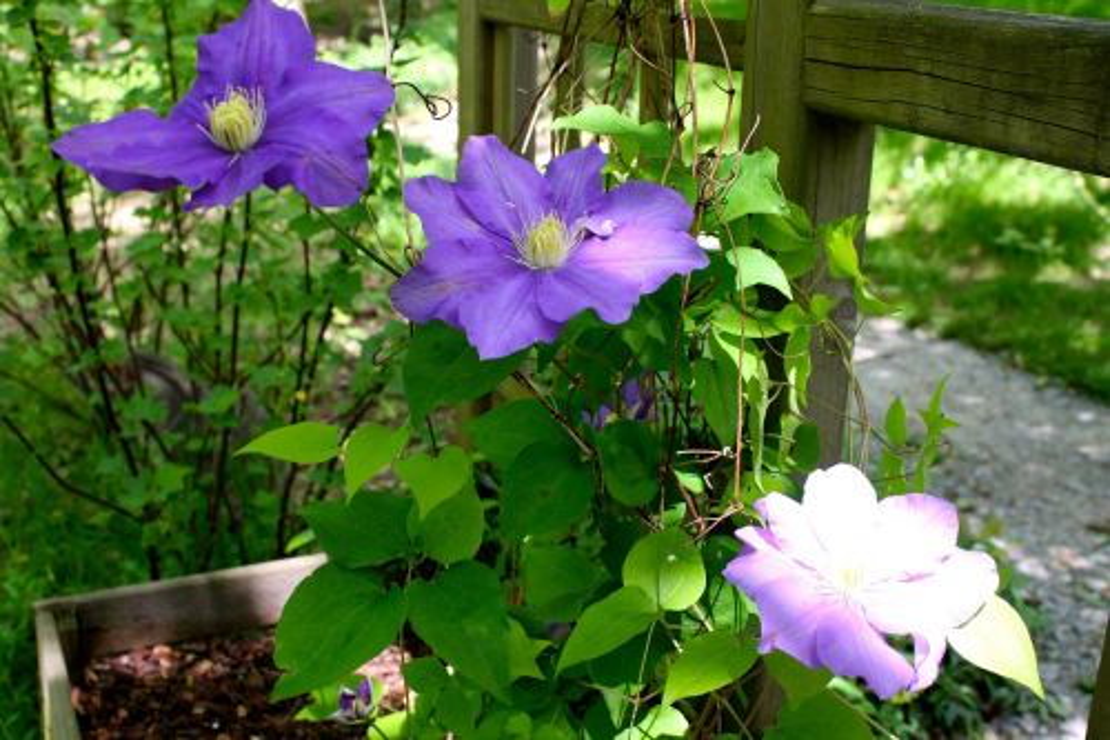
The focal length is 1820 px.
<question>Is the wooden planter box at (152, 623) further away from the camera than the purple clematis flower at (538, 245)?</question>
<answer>yes</answer>
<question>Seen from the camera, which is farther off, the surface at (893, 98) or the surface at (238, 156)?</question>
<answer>surface at (893, 98)</answer>
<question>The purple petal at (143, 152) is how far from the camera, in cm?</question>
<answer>86.5</answer>
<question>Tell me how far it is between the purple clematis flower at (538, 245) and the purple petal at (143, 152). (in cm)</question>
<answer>19.4</answer>
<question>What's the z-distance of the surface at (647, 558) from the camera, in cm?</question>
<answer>91.1</answer>
